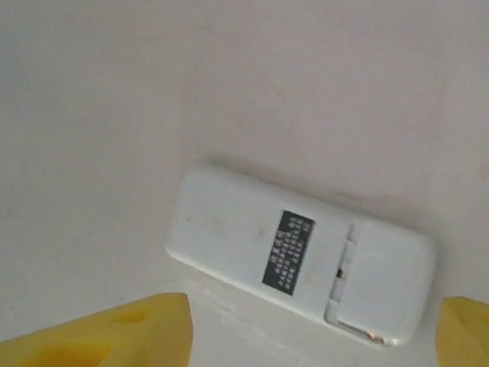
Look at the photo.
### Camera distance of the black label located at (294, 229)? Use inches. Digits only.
8.6

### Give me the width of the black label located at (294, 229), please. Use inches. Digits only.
0.6

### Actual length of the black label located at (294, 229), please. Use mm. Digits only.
37

